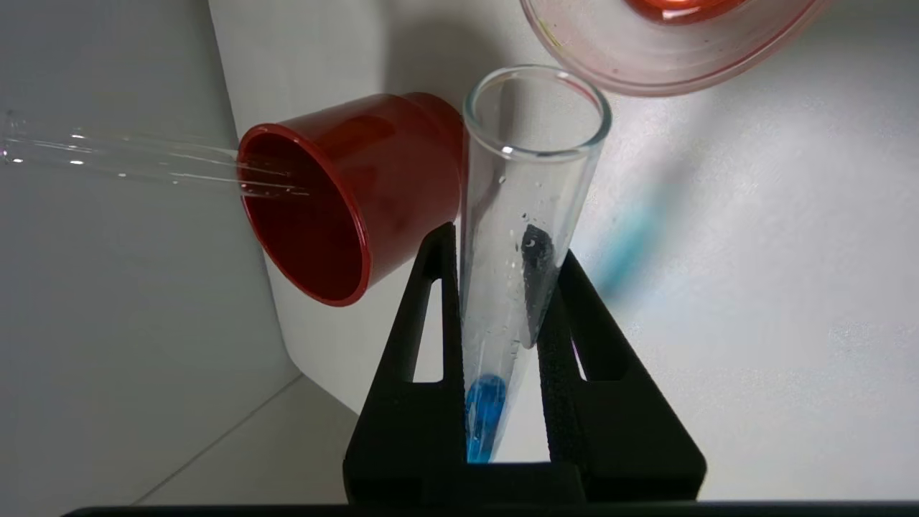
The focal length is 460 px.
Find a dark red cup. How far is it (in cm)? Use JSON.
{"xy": [344, 194], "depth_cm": 16.6}
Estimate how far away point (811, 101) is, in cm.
14.8
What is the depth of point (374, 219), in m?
0.174
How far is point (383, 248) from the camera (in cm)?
18.3
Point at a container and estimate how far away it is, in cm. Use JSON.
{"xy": [668, 49], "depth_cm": 16.2}
